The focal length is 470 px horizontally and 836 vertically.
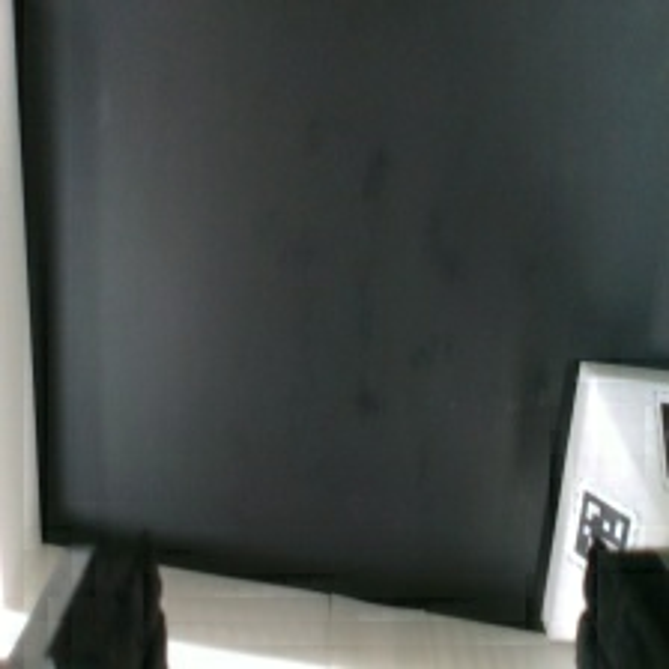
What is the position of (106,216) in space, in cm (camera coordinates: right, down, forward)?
(-10.6, -2.9, 21.5)

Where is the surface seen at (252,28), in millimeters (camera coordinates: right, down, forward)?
(-37, -72, 200)

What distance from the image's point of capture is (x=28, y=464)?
9.27 inches

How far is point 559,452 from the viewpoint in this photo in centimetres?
24.1

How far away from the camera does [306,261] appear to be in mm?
220

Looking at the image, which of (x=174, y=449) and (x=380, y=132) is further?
(x=174, y=449)

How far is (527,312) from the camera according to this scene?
0.23m

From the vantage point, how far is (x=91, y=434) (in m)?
0.24

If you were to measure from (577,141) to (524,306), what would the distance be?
0.154 ft

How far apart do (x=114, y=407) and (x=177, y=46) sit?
10.4 centimetres

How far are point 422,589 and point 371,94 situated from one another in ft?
0.49

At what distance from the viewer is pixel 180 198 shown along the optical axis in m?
0.21

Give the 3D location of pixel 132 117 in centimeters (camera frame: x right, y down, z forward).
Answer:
(-9.0, -5.2, 20.7)

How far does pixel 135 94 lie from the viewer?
0.20 metres

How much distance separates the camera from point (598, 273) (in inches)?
8.78

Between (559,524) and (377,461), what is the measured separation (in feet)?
0.32

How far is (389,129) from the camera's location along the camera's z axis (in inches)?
8.23

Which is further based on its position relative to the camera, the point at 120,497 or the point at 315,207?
the point at 120,497

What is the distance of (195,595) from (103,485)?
0.06 m
